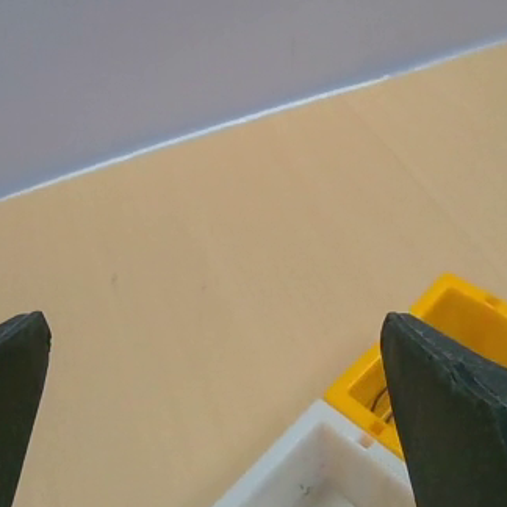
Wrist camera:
The left/right displacement of the yellow bin at pixel [492, 327] relative to the tool tip is 15.8 centimetres to the right.
By my estimate, the yellow bin at pixel [492, 327] is 36.3 centimetres from the camera.
